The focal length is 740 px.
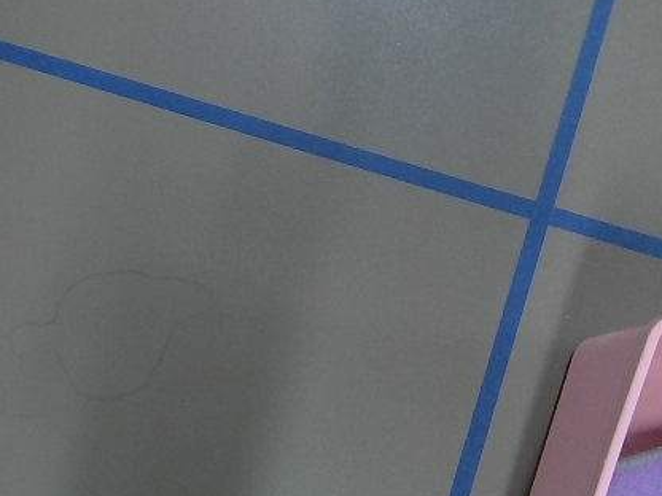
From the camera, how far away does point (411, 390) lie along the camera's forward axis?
38.5 centimetres

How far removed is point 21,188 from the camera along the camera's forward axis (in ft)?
1.282

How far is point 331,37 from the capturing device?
40.5 centimetres

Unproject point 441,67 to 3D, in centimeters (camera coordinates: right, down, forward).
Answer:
(6.0, -9.7, 40.5)

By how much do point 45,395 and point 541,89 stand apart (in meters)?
0.311

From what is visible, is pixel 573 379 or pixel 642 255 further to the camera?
pixel 642 255

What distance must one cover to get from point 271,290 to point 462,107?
0.142 metres

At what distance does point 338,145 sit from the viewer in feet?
1.307

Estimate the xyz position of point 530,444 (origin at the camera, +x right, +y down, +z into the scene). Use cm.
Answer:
(10.4, 10.3, 38.4)

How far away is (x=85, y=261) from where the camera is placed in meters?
0.387

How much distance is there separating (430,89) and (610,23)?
10.5 centimetres

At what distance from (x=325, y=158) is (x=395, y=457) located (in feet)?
0.533

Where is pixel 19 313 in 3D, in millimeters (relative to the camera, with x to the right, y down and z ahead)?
(-164, 35, 383)

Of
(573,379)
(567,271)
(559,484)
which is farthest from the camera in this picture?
(567,271)

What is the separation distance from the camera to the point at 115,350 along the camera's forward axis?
38.2 centimetres

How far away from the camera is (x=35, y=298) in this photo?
384 millimetres

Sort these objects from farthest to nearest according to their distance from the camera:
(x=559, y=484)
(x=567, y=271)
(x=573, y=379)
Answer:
(x=567, y=271), (x=573, y=379), (x=559, y=484)

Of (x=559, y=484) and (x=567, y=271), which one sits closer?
(x=559, y=484)

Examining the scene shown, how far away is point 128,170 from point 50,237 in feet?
0.179

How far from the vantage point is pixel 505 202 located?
1.304 ft

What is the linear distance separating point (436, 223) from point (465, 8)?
0.119 meters

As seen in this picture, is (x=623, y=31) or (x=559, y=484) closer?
(x=559, y=484)

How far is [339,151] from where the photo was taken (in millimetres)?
398
